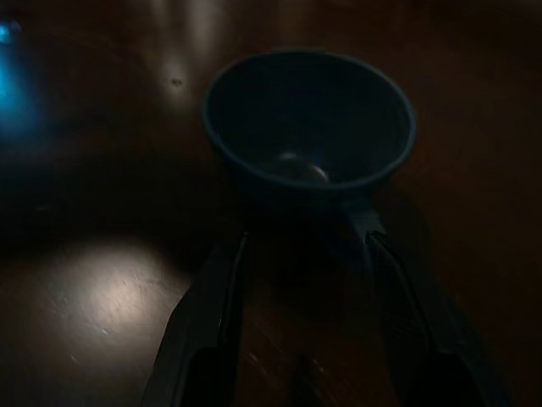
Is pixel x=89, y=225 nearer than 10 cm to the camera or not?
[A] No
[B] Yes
A
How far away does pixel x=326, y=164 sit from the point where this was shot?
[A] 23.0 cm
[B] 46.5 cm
A
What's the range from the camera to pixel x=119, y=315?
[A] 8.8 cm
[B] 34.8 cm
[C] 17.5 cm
C
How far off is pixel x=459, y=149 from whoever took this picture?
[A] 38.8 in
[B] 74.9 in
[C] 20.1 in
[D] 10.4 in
D
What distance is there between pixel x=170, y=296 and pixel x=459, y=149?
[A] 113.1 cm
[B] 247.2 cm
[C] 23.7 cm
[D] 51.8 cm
C
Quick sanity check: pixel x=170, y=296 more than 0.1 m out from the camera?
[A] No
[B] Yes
B
